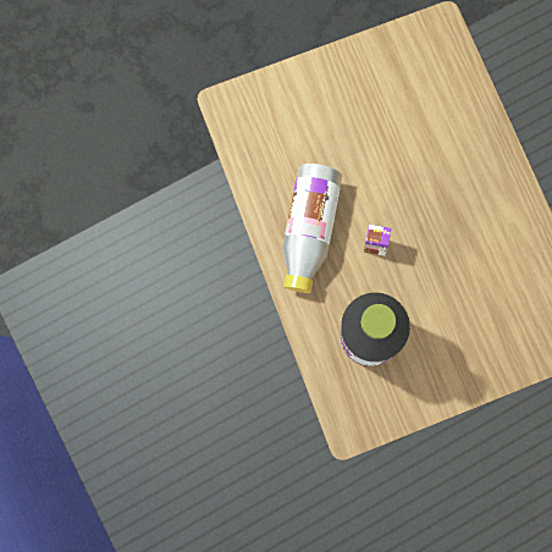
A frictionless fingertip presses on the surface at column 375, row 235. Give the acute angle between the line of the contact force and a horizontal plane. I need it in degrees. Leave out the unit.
89
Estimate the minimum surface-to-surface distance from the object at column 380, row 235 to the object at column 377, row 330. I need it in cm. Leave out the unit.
6.1
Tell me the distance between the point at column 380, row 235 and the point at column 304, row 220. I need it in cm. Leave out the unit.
8.3
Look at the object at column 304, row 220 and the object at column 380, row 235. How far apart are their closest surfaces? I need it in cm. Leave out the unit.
3.9
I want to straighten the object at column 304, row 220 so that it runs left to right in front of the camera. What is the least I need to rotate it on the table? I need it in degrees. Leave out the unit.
79
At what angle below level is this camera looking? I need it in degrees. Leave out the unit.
78
